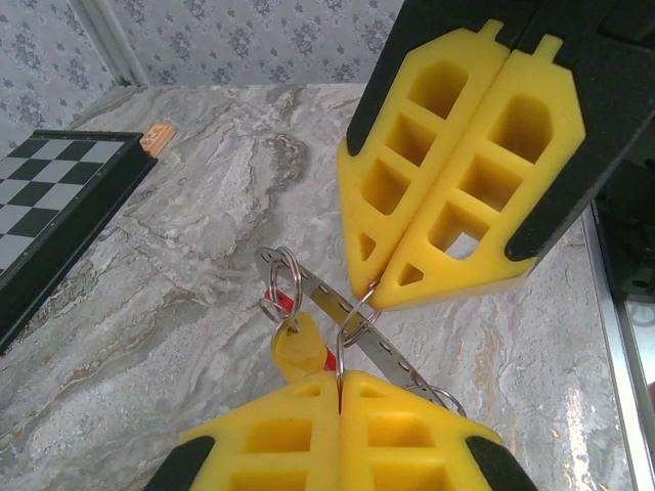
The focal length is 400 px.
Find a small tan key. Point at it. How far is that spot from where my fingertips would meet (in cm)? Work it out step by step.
Where the fingertips would meet: at (338, 397), depth ~ 9.3 cm
Small tan key: at (299, 347), depth ~ 14.6 cm
Forward = object depth - fingertip depth = 14.6 - 9.3 = 5.3 cm
Right of the fingertips ~ -1.3 cm
Down from the fingertips ~ 0.2 cm
Distance = sqrt(forward**2 + right**2 + down**2) = sqrt(5.3**2 + (-1.3)**2 + 0.2**2) = 5.5 cm
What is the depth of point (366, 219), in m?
0.09
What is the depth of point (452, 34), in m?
0.08
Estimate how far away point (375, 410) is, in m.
0.07
